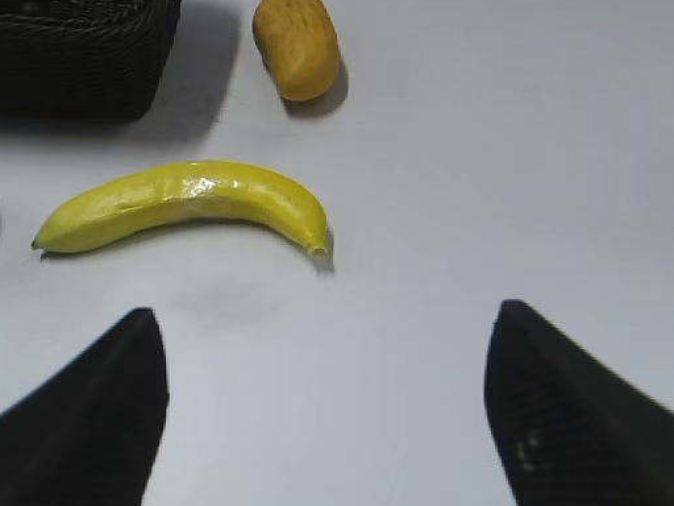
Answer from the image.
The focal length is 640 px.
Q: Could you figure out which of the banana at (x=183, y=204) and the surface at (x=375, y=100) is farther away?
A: The surface at (x=375, y=100) is further away.
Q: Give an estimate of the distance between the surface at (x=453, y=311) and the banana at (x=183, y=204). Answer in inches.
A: Around 7.3 in, point to point.
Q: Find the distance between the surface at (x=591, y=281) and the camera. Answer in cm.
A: It's roughly 40.4 cm from the lens.
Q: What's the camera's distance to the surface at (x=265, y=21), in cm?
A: Roughly 52.0 cm from the viewpoint.
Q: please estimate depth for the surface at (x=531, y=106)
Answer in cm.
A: Looks like 50.5 cm.
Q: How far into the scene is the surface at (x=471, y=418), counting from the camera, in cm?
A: Around 35.6 cm.
